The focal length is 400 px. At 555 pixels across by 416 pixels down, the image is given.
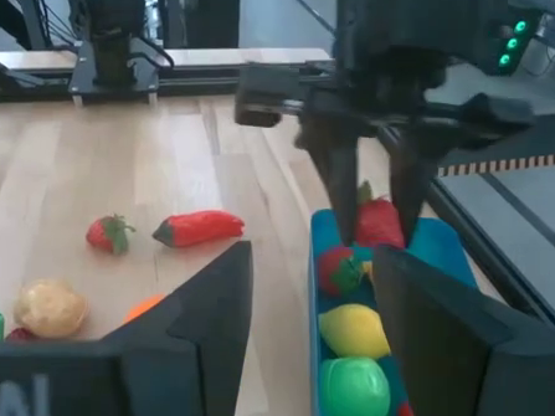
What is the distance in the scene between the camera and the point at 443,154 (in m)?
0.249

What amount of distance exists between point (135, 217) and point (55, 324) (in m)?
0.150

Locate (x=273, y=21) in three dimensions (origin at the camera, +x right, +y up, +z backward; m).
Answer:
(-0.035, 1.611, -3.417)

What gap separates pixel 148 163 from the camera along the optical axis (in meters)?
0.492

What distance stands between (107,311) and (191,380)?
1.002 ft

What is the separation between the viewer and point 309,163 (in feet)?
1.722

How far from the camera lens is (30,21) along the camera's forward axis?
167.9cm

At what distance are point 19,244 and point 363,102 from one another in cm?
34.4

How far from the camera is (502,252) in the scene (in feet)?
1.346

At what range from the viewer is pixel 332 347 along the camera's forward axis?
312 mm

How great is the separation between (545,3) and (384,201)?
3402 mm

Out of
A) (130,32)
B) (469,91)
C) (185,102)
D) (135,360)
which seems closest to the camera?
(135,360)

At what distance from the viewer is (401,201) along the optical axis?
0.848ft

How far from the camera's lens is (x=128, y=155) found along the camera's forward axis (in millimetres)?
498

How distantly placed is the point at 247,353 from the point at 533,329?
284 mm

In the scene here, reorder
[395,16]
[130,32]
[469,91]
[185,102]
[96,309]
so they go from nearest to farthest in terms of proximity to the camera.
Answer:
[395,16]
[96,309]
[130,32]
[185,102]
[469,91]

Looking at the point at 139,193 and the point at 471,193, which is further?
the point at 471,193

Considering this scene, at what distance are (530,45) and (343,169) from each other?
3.704m

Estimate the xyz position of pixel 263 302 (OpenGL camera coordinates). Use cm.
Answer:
(-1.3, -8.4, -35.8)

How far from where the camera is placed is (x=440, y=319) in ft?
0.233

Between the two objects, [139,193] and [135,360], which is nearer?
[135,360]

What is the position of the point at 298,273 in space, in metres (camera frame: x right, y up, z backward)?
(0.020, -0.063, -0.386)
